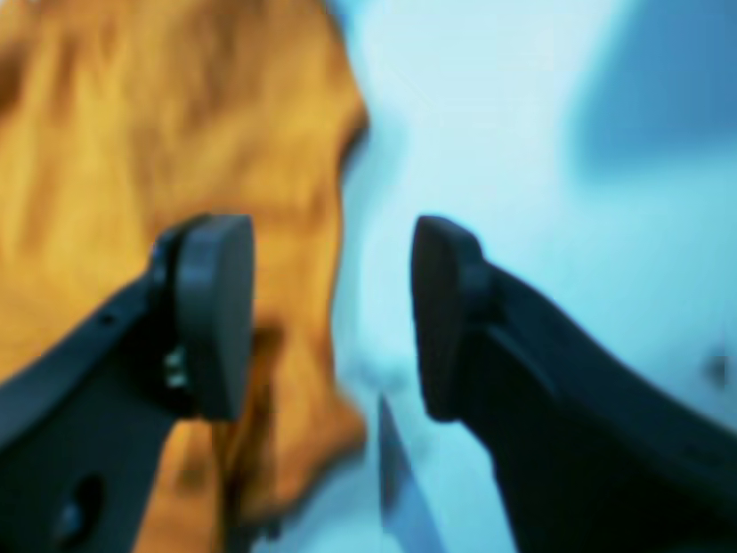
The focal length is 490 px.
Question: How much distance separates the camera from the surface at (132, 381) in cm?
Answer: 7.6 centimetres

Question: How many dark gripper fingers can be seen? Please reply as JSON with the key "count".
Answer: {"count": 2}

Question: Check whether the surface at (662, 142) lies at a greater depth than the spot seen at (23, 224). True or false?
Answer: false

Question: I need to know which of the surface at (700, 215) and the surface at (131, 475) is farther from the camera.
Answer: the surface at (700, 215)

Question: Along the viewing direction, how far away is the surface at (279, 237) in cm?
Answer: 21.8 centimetres

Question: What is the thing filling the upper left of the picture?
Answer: A piece of orange-yellow fabric

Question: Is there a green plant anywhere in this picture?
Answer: No, there is no plant in view.

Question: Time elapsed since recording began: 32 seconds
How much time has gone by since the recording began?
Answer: It has been 32 seconds since the recording began.

